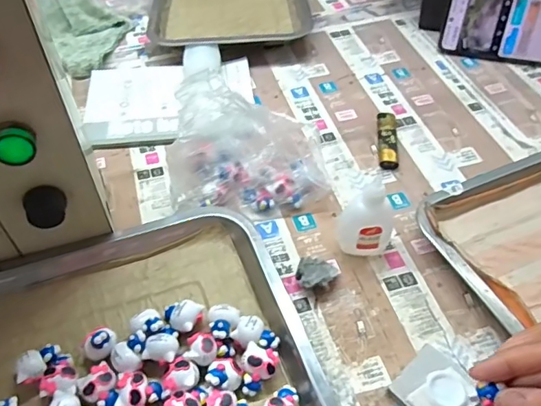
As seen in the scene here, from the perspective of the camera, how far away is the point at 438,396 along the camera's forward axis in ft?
1.147

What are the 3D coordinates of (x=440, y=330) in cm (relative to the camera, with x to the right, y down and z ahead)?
(13.5, 10.2, 39.9)

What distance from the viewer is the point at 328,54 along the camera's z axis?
25.40 inches

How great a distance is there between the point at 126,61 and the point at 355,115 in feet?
0.984

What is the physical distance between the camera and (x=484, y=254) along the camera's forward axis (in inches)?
17.39

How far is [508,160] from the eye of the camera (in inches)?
20.64

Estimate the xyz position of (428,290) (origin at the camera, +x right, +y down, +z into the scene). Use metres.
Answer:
(0.133, 0.074, 0.423)

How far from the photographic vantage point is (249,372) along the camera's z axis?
35.0 cm

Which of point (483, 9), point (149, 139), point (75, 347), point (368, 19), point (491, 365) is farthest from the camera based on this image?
point (368, 19)

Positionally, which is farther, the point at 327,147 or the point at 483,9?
the point at 483,9

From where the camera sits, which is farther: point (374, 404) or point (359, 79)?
point (359, 79)

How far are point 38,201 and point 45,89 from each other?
94 mm

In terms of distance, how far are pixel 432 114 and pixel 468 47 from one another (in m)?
0.124

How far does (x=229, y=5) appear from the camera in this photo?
2.289 feet

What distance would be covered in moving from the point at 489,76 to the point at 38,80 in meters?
0.511

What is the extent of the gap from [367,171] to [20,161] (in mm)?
328

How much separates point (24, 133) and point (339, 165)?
30.9cm

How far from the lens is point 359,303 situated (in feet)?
1.356

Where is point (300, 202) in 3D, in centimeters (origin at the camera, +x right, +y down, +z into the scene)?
(2.8, 0.0, 47.3)

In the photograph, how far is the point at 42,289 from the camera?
40.0 centimetres

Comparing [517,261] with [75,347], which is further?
[517,261]

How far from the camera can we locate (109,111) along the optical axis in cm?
55.3

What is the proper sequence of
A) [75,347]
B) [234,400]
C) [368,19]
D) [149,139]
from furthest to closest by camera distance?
[368,19]
[149,139]
[75,347]
[234,400]
